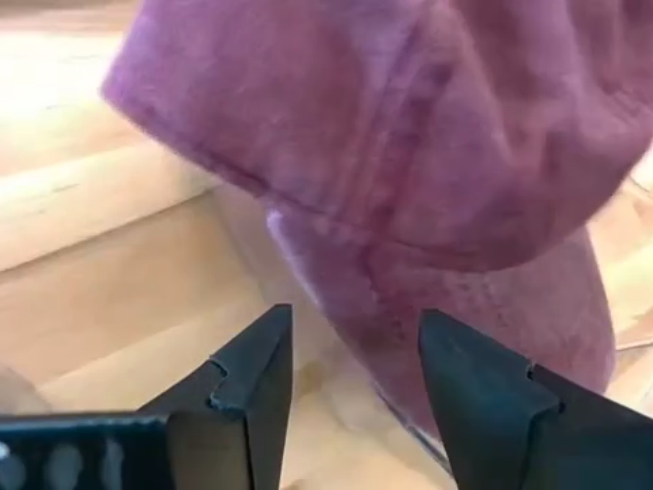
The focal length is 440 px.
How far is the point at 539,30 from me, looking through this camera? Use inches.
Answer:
The point at 539,30 sits about 5 in away.
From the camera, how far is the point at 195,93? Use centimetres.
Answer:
It's about 10 cm away.
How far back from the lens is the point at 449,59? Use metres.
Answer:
The point at 449,59 sits about 0.11 m away.
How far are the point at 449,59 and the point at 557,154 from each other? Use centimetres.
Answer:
They're about 4 cm apart.
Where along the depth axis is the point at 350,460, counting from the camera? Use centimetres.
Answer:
Depth: 21 cm.
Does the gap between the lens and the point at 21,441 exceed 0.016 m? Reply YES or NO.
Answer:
YES.
